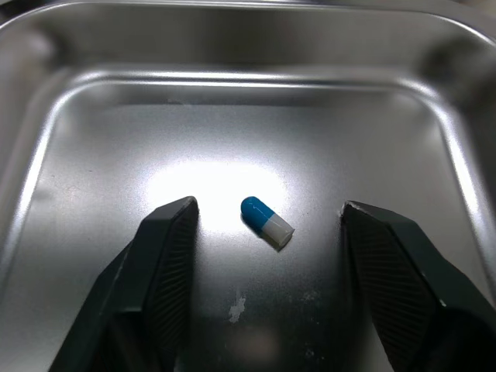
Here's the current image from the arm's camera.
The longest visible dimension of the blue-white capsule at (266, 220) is two centimetres.
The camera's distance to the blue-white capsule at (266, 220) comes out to ten centimetres.
